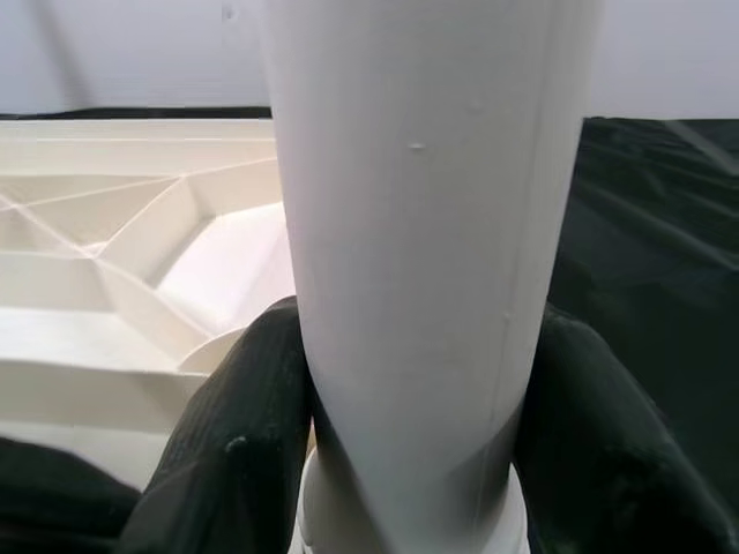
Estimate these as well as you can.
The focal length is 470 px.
> For this image, is the camera closer to the point at (262, 204) or not, when compared with the point at (365, 164)?
no
> Judging by depth only, is the point at (465, 122) nearer to the viewer than the point at (84, 289)?
yes
> Given 70 millimetres, is the point at (519, 268) nearer the camera than that?
yes
> Judging from the image, how far is the point at (262, 204) from the point at (84, 289)? Use mm.
124
> Range to the point at (305, 521)? Use mm.
84
